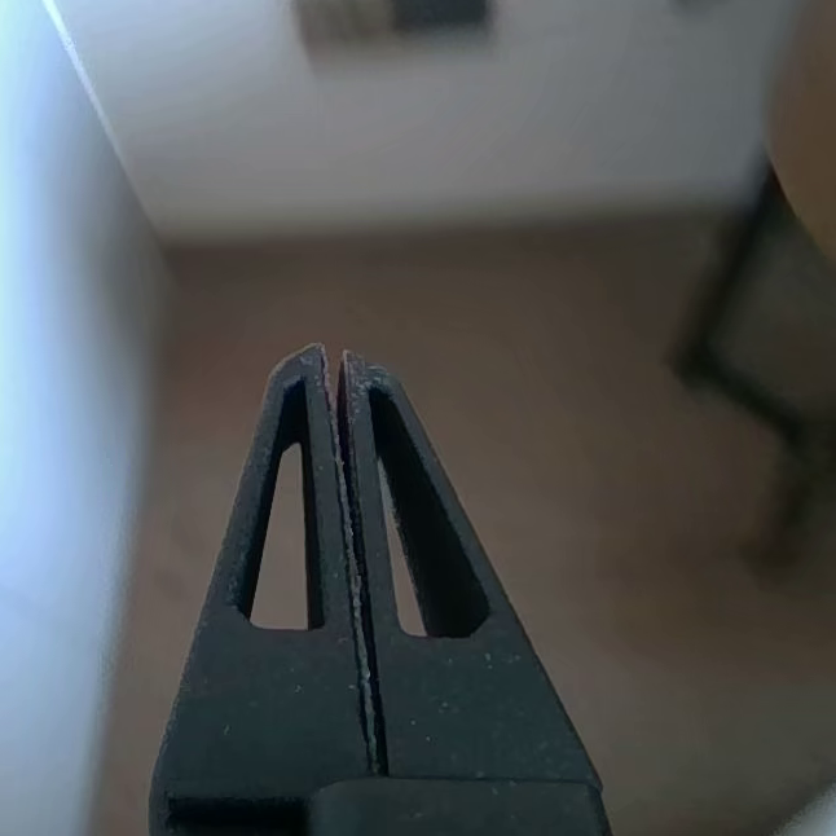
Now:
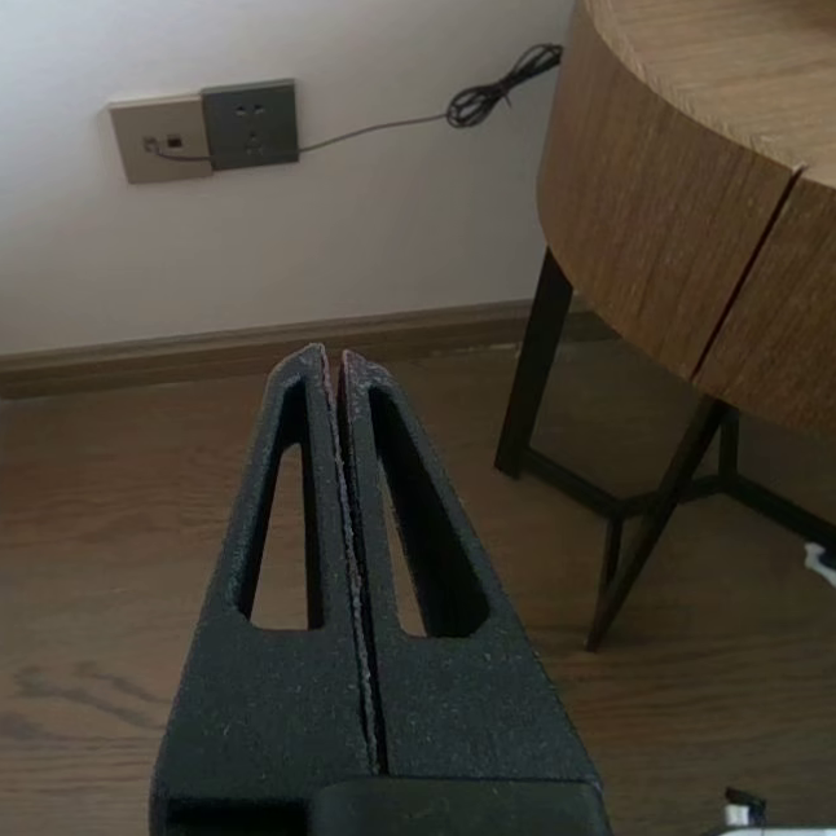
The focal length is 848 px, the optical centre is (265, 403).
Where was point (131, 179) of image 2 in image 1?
[310, 51]
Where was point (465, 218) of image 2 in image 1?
[667, 96]
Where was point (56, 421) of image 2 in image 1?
[218, 290]
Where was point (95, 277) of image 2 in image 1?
[264, 151]
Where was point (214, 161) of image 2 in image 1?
[395, 32]
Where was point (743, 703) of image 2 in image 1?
out of view
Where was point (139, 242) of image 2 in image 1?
[310, 116]
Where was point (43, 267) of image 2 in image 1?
[213, 139]
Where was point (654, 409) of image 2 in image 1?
out of view
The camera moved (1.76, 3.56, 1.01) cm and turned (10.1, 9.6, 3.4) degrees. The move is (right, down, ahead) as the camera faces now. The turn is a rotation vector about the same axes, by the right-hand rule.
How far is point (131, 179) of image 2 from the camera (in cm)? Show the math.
Same point in image 1: (310, 51)
Lens distortion: small
Corrected for the turn = (310, 51) rotated by (-10.1, -9.6, -3.4) degrees = (153, 217)
Parallax in y = 217 - 179 = 38 px
Pixels from centre = 217 - 403 = -186 px
Depth = (focal length * move down - pixels from centre * move ahead) / parallax = (848 * 3.56 - (-186) * 1.01) / 38 = (3018.88 - (-187.86)) / 38 = 3206.74 / 38 = 84.4 cm
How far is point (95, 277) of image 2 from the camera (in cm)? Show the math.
Same point in image 1: (264, 151)
Lens distortion: small
Corrected for the turn = (264, 151) rotated by (-10.1, -9.6, -3.4) degrees = (112, 309)
Parallax in y = 309 - 277 = 32 px
Pixels from centre = 309 - 403 = -94 px
Depth = (focal length * move down - pixels from centre * move ahead) / parallax = (848 * 3.56 - (-94) * 1.01) / 32 = (3018.88 - (-94.94)) / 32 = 3113.82 / 32 = 97.3 cm
